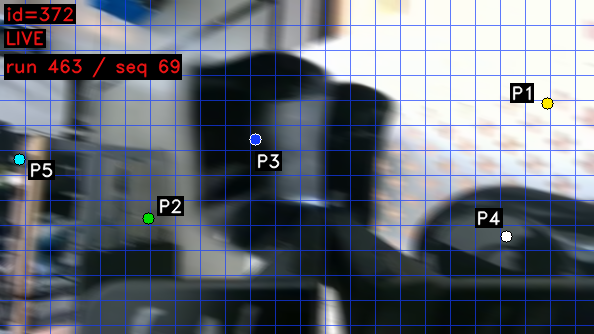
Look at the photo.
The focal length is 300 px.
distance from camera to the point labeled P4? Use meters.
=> 0.10 metres.
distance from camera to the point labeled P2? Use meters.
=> 2.47 metres.
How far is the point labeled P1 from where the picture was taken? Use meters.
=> 0.11 metres.
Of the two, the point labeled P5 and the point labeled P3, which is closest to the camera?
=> The point labeled P3.
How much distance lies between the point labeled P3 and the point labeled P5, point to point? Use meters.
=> 2.79 metres.
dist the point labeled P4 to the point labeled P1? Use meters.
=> 0.05 metres.
